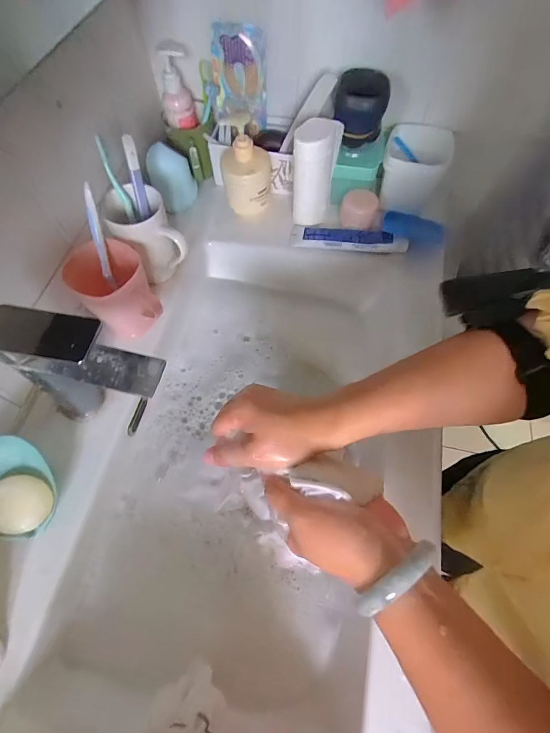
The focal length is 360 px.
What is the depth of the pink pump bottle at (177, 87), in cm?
54.8
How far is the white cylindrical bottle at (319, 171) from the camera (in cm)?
53.3
